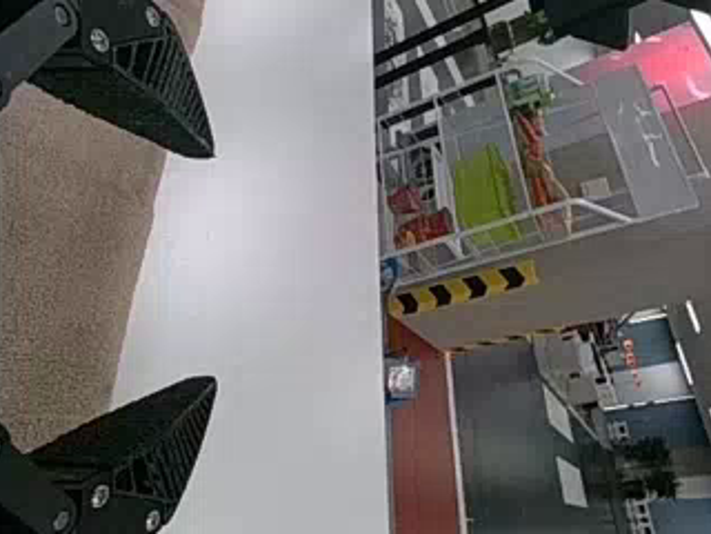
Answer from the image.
| the surface at (556, 81) ↔ the surface at (647, 394) distance (m) | 10.54 |
| which nearer the surface at (663, 74) or the surface at (174, 72) | surface at (174, 72) |
| camera-to-surface at (647, 394) distance (m) | 10.16 |
| more distant: the surface at (556, 81) or the surface at (436, 508) | surface at (436, 508) |
| dist the surface at (436, 508) to the surface at (223, 87) (m) | 2.85 |
